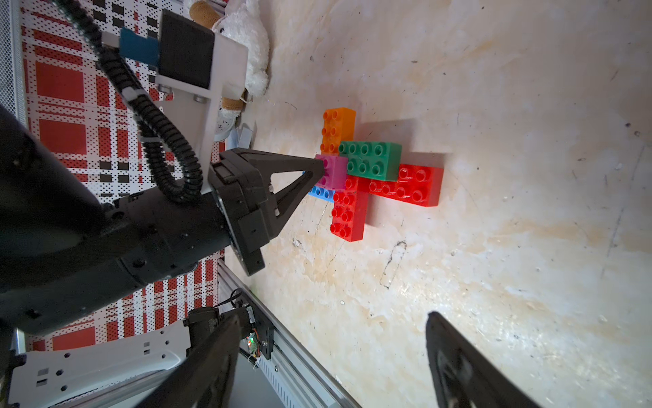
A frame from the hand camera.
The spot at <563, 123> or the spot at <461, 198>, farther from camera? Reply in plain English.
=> Seen from the camera, of the spot at <563, 123> and the spot at <461, 198> the further one is the spot at <461, 198>.
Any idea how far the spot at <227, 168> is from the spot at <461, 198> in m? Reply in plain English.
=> The distance of the spot at <227, 168> from the spot at <461, 198> is about 0.182 m.
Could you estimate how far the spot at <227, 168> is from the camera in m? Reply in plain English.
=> The z-distance from the camera to the spot at <227, 168> is 0.155 m.
